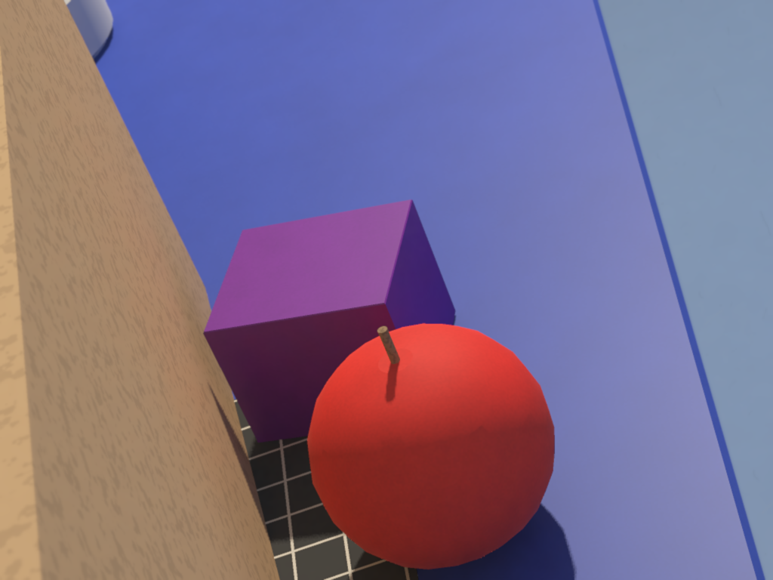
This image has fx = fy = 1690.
**Depth reading at pixel (25, 390)?**
I'd say 0.254 metres.

**Give the 3D distance separating pixel (397, 438) and the block seen at (318, 306).**
They're about 0.078 metres apart.

**Estimate the camera's range to the block seen at (318, 306).**
Roughly 0.473 metres.

**Give me the direct distance from pixel (567, 9) to pixel (564, 319).**
Around 0.194 metres.

**I'm trying to tell which is farther from the camera, pixel (214, 289) or pixel (364, 456).**
Pixel (214, 289) lies farther out.

**How far is pixel (436, 384) away from pixel (25, 390)?**
The distance is about 0.169 metres.

